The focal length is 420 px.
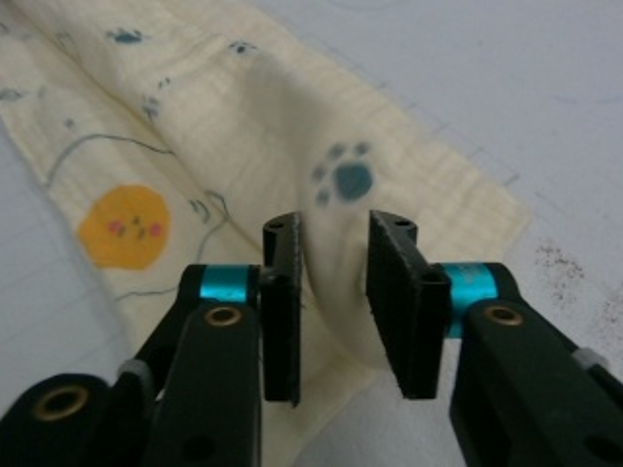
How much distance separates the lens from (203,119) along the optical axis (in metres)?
0.162

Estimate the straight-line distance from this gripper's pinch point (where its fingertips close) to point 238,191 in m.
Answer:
0.051

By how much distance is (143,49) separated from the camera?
0.176m

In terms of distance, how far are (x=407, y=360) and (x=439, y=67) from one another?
190 mm

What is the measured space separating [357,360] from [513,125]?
145 millimetres

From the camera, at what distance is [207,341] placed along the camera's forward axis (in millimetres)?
62

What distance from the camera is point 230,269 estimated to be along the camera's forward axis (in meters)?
0.083

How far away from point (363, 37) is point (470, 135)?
89mm

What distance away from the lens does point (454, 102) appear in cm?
20.9

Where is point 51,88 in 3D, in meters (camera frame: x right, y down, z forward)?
(-0.123, -0.069, 0.193)

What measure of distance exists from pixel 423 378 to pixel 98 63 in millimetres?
188

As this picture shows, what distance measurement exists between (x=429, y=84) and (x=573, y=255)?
0.351ft

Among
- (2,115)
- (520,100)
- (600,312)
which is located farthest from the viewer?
(520,100)

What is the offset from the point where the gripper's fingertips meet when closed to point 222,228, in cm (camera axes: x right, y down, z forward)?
(-3.5, -0.8, 3.9)

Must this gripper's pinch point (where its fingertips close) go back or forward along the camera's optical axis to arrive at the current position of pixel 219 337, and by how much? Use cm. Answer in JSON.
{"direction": "back", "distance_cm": 5.0}

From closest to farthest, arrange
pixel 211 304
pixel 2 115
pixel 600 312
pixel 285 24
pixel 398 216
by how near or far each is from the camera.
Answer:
pixel 211 304 < pixel 398 216 < pixel 600 312 < pixel 2 115 < pixel 285 24

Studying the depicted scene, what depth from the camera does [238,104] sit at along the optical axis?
0.162m

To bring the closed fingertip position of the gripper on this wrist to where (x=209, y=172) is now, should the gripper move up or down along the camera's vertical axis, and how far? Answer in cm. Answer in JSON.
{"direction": "up", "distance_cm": 2.9}

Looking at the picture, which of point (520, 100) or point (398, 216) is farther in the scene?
point (520, 100)

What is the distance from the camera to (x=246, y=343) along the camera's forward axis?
0.062m

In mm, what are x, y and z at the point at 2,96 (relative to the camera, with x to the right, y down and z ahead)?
(-146, -65, 191)

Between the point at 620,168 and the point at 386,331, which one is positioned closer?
the point at 386,331

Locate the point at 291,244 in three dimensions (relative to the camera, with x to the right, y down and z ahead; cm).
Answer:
(-0.4, 0.2, 8.9)

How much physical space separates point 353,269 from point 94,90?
154 millimetres

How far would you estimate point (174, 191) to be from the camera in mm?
162

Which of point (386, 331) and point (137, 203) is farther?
point (137, 203)

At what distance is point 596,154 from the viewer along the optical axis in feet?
0.633
